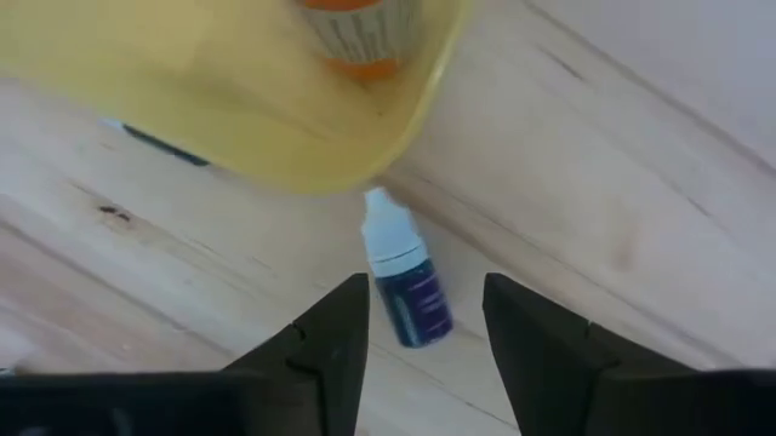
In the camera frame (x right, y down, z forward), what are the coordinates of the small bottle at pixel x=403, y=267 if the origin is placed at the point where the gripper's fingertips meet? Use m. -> (-0.006, -0.005, 0.011)
